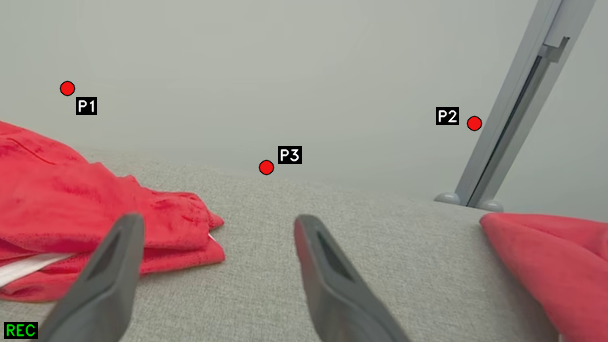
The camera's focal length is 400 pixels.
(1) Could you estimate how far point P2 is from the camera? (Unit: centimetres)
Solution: The camera sees point P2 at a depth of 65.7 cm.
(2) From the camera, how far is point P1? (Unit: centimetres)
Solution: Point P1 is at a depth of 64.8 cm.
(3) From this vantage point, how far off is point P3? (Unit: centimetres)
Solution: Along the camera's viewing axis, point P3 is 69.7 cm out.
